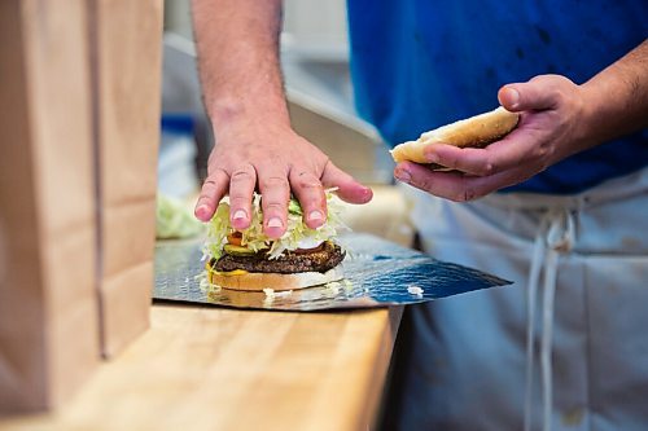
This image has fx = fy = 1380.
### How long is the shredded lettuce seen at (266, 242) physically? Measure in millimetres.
112 mm

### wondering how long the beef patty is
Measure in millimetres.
107 mm

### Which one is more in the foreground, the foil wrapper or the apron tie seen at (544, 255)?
The foil wrapper

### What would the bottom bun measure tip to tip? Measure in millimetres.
109 mm

